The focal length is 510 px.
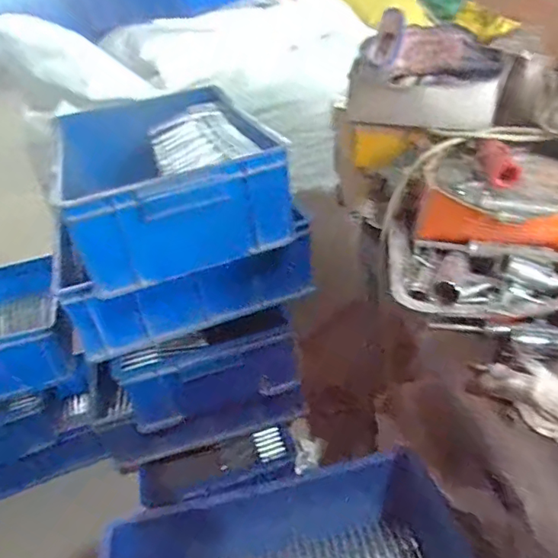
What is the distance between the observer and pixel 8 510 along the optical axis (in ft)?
4.242

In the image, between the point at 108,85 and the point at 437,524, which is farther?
the point at 108,85

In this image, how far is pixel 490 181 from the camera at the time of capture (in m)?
0.569

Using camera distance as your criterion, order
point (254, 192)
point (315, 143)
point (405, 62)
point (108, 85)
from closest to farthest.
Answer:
point (405, 62), point (254, 192), point (315, 143), point (108, 85)

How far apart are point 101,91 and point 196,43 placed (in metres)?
0.335

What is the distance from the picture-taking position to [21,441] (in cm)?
103.3

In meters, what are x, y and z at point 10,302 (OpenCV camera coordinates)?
(-0.593, 0.051, 1.122)

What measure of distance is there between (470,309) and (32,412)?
0.882m

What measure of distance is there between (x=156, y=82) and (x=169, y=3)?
43.9cm

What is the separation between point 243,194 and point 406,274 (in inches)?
9.40

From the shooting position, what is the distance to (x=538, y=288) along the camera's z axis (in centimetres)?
50.9

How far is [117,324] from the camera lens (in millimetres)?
774

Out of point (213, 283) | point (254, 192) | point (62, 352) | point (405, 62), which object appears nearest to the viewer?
point (405, 62)

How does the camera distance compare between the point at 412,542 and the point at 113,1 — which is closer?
the point at 412,542

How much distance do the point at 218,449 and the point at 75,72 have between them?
1049mm

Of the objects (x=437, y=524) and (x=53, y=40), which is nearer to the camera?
(x=437, y=524)

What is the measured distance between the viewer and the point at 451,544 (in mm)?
631

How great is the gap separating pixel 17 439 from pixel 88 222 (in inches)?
25.02

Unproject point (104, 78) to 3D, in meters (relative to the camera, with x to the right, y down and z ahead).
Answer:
(-0.484, -0.555, 1.405)

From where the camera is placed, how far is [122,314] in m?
0.768

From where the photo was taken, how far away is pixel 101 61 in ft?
4.583

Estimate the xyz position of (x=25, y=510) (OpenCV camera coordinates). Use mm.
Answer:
(-647, 591, 1298)

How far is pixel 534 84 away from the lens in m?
0.615
